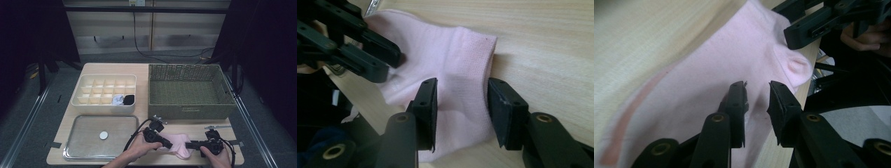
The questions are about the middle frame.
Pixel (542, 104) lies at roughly 9 centimetres from the camera.
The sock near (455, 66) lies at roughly 10 centimetres from the camera.
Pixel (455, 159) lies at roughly 12 centimetres from the camera.
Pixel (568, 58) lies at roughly 9 centimetres from the camera.
